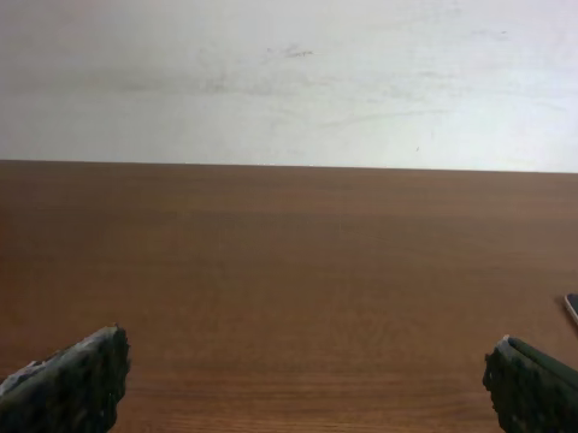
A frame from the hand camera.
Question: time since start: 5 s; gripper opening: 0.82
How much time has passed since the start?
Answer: 5 s

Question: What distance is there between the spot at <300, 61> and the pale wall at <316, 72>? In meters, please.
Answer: 0.026

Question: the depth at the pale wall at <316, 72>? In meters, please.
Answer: 0.552

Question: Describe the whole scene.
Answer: A mostly bare brown wood-look surface stretches across the view, with a whitish, slightly marked wall behind it. Two dark, rough-looking gripper fingers show at the lower left and lower right corners, with nothing between them. Part of a small dark object with a light edge is cut off at the right side.

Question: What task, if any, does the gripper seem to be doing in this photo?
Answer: No clear task; nothing is held

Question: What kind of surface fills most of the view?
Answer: It is a brown surface that looks like a wooden tabletop.

